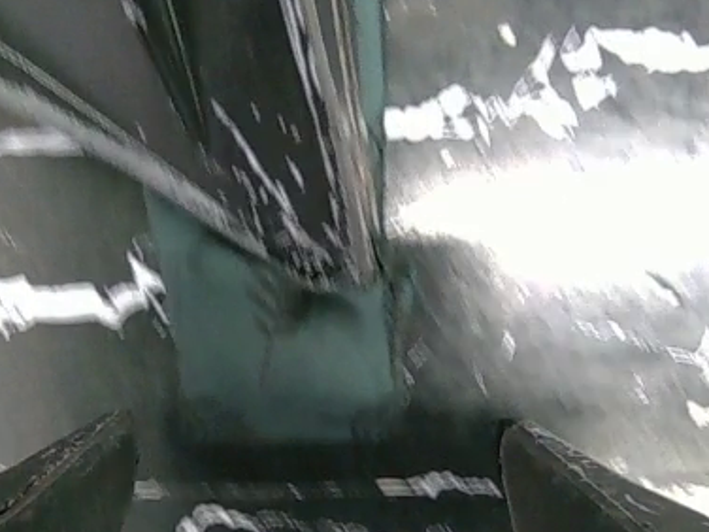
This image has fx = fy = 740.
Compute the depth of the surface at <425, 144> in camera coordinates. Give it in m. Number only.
0.155

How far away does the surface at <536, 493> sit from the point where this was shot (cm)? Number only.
12.8

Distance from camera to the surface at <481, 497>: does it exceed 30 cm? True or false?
False

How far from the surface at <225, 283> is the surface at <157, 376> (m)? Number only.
0.025

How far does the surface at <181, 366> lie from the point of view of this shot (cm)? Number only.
15.8

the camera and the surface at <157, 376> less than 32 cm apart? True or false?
True

